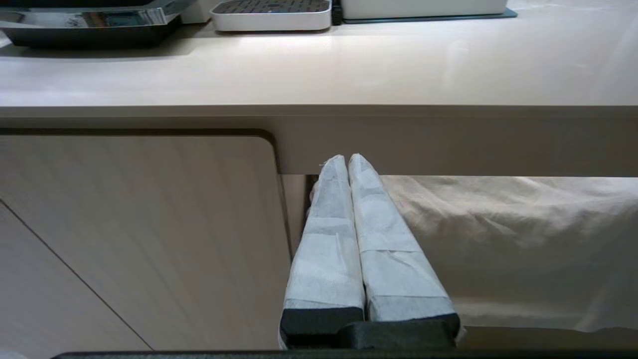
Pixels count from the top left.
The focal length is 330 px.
What distance separates the spot at pixel column 589, row 192 from the camera (centimeters)?
64.0
need distance the wood cabinet panel at column 140, row 234 to the spot at pixel column 211, row 129
Report lengths in centimeters.
24.8
Is the wood cabinet panel at column 140, row 234 nearer to the camera than the spot at pixel column 100, row 299, or the other way round?
wood cabinet panel at column 140, row 234
Is the spot at pixel column 580, row 300 nearer the camera than the spot at pixel column 207, row 133, or is it the reverse?
spot at pixel column 207, row 133
